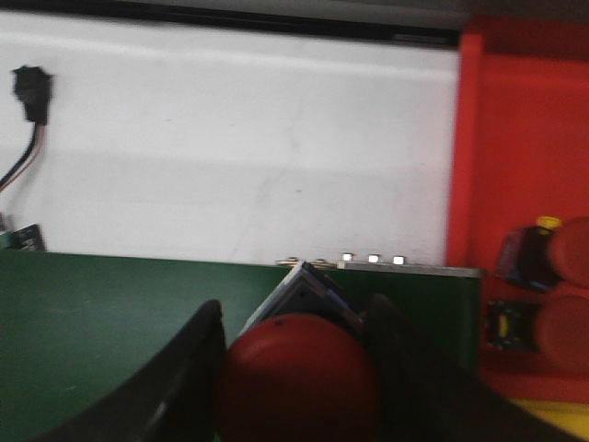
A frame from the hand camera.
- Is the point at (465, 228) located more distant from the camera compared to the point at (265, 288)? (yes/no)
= yes
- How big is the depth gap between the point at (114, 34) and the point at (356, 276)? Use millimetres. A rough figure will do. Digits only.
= 101
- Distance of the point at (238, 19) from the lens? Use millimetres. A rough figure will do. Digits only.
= 337
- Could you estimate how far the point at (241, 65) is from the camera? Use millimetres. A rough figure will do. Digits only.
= 336
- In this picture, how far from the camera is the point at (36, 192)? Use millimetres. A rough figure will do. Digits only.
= 319
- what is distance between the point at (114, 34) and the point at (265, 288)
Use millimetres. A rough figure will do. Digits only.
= 232
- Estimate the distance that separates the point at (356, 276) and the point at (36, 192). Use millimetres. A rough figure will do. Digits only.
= 232
